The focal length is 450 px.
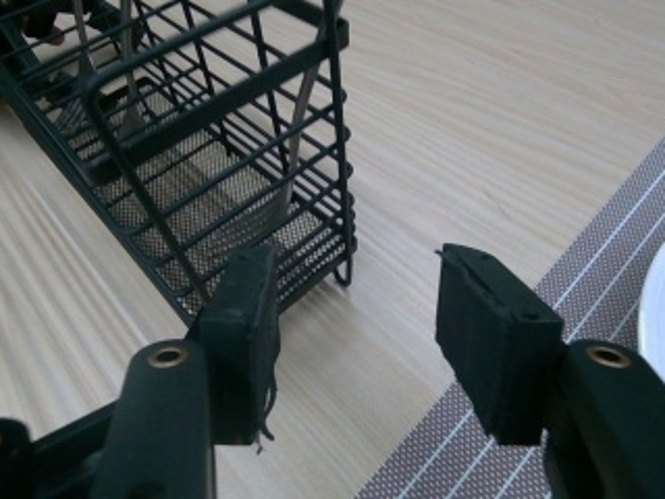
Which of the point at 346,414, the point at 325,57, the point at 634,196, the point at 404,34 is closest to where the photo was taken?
the point at 325,57

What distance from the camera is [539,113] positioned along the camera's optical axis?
294 mm

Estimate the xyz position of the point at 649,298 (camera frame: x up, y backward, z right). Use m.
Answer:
(-0.019, -0.173, 0.120)

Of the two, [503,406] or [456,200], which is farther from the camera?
[456,200]

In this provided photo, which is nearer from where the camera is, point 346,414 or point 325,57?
point 325,57

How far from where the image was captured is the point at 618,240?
232mm

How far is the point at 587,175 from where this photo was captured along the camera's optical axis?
26.0 cm

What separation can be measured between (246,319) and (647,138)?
29.7cm

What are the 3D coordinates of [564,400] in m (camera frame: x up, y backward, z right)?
(-0.023, -0.069, 0.035)

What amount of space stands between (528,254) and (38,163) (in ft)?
1.02

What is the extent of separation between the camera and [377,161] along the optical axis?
0.28m

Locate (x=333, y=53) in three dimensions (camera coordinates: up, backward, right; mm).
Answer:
(53, -122, 0)

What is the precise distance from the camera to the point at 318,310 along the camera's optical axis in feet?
0.72

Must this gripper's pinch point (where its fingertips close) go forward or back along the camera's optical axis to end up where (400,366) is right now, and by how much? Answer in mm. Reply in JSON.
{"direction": "forward", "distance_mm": 89}

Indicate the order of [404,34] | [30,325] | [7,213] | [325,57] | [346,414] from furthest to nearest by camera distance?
[404,34] → [7,213] → [30,325] → [346,414] → [325,57]

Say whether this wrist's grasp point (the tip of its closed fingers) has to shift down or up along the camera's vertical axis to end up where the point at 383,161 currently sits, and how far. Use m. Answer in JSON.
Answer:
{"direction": "up", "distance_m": 0.060}

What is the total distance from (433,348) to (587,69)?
9.52 inches

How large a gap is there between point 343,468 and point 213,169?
187mm

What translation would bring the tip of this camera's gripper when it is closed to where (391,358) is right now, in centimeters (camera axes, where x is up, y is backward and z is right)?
(-4.3, -9.1, 2.1)

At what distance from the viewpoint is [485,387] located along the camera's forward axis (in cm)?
7.9

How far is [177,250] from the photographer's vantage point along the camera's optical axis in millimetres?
125

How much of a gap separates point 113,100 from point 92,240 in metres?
0.13

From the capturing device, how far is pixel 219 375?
0.07 m

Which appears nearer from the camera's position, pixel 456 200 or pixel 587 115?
pixel 456 200

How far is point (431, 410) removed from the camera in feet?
0.62

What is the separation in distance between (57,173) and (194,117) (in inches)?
9.26

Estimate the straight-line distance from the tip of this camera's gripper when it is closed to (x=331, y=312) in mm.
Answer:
109
